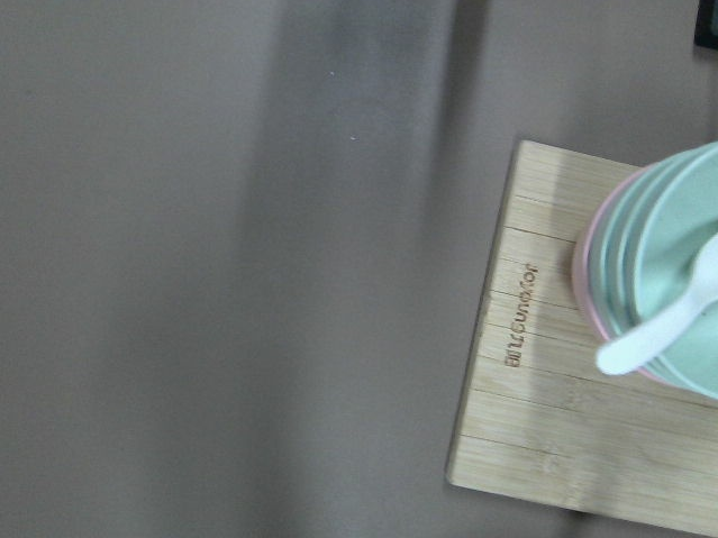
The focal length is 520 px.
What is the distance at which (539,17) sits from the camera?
0.376 meters

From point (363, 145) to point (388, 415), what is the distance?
0.611ft

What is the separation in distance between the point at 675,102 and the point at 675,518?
291 mm

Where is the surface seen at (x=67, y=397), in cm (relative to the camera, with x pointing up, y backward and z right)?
(-8.4, -34.1, -19.1)

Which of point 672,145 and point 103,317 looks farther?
point 672,145

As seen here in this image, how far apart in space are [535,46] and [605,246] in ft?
0.587

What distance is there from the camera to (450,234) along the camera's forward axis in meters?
0.361

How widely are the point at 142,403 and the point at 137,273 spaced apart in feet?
0.283

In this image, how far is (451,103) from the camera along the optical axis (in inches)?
14.50

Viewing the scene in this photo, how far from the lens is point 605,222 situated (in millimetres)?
282

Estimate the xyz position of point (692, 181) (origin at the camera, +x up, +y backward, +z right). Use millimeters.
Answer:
(46, -271, 175)

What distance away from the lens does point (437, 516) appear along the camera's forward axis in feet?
1.141

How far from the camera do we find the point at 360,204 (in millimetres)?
360

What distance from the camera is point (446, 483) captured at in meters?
0.349

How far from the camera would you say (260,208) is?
0.356 metres

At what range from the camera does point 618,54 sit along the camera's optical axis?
37.7 cm

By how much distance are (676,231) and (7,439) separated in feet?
1.421

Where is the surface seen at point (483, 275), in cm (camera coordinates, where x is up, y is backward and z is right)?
(-0.5, -36.0, 8.7)

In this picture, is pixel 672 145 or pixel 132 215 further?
pixel 672 145

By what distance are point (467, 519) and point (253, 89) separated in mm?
328
